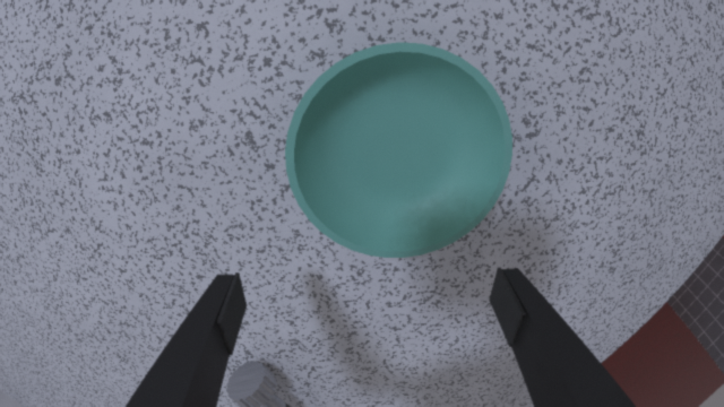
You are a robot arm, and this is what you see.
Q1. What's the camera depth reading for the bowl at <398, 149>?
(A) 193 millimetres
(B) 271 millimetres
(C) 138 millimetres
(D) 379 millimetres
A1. C

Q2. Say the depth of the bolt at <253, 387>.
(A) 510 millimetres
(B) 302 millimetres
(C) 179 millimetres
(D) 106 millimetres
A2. C

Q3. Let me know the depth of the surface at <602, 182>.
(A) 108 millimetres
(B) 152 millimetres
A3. B

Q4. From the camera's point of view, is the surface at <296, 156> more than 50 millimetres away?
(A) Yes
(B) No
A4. A

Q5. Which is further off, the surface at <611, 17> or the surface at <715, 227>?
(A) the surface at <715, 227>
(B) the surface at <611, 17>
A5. A

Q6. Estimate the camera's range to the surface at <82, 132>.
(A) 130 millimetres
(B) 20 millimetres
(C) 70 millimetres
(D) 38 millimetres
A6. A

